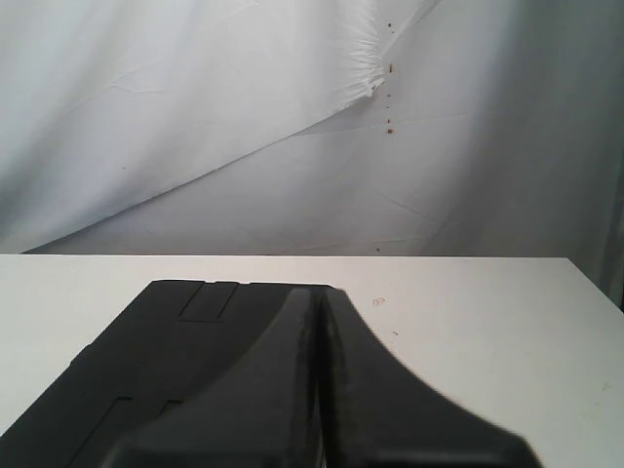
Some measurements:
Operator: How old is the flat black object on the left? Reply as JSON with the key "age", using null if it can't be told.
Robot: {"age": null}
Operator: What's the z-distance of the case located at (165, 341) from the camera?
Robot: 0.422 meters
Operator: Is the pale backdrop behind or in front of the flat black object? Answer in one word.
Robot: Behind
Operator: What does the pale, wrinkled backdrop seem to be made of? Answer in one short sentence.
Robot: It seems to be made of plastic sheeting.
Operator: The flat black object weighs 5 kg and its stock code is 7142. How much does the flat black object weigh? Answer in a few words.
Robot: It weighs 5 kg.
